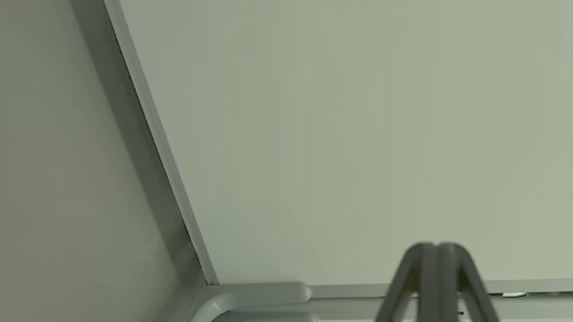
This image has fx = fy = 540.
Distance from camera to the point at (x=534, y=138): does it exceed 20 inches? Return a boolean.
true
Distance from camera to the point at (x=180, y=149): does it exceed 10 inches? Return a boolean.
true
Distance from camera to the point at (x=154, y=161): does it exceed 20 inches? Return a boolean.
true
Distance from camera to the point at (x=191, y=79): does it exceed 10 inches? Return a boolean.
true
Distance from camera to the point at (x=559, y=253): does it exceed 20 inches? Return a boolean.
true
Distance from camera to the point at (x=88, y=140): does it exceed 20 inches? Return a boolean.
true
